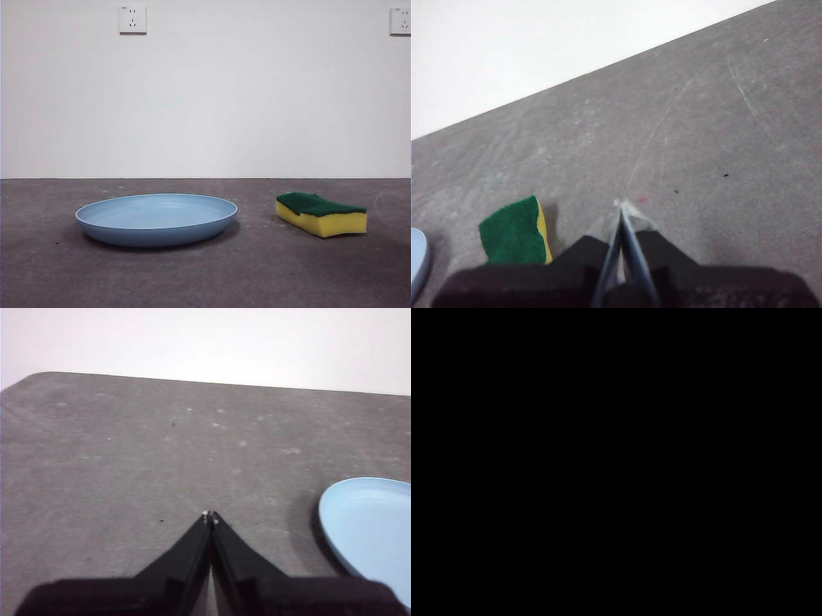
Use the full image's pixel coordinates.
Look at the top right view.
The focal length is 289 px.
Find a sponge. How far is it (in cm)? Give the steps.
Pixel: (514, 232)
Edges: (481, 242), (546, 228)
Span in pixels = √((546 - 481)² + (242 - 228)²) = 66 px
Real span ≈ 6.5 cm
Distance from the camera = focal length × real span / span in pixels = 289 × 6.5 / 66 = 28.5 cm
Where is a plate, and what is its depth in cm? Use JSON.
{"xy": [416, 259], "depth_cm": 34.1}
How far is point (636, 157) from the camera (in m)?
0.372
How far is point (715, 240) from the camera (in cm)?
23.9
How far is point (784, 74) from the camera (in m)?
0.403
